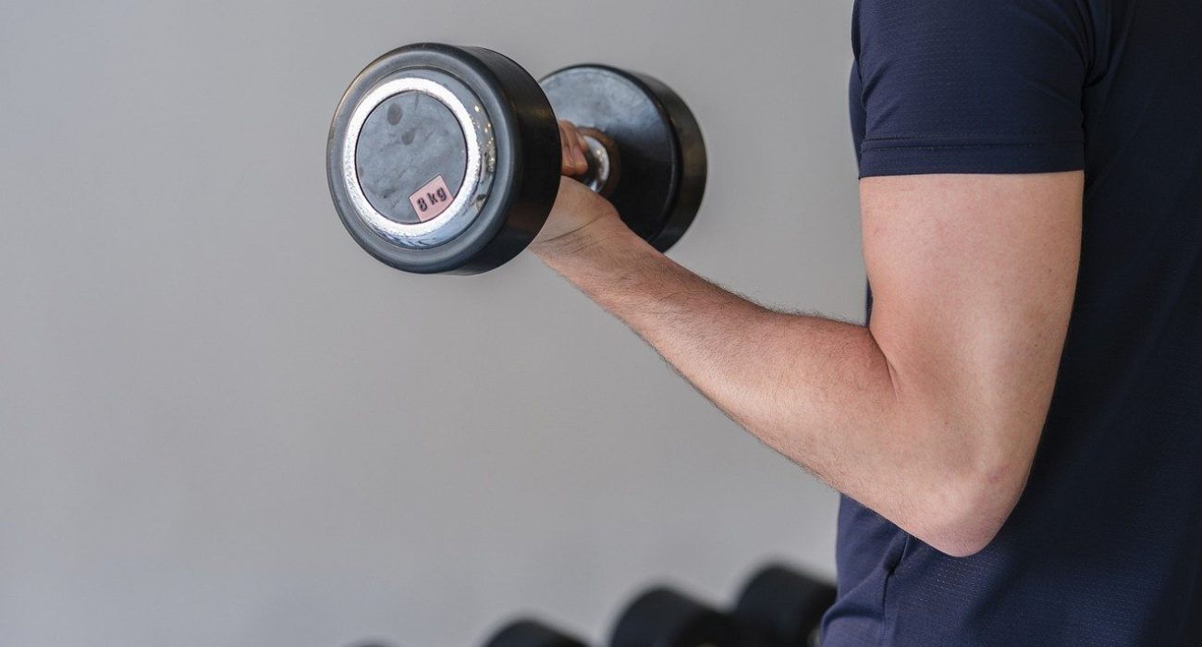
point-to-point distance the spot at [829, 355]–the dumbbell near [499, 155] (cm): 21
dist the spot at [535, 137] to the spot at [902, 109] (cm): 22
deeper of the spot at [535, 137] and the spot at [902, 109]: spot at [535, 137]
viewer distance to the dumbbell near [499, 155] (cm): 86
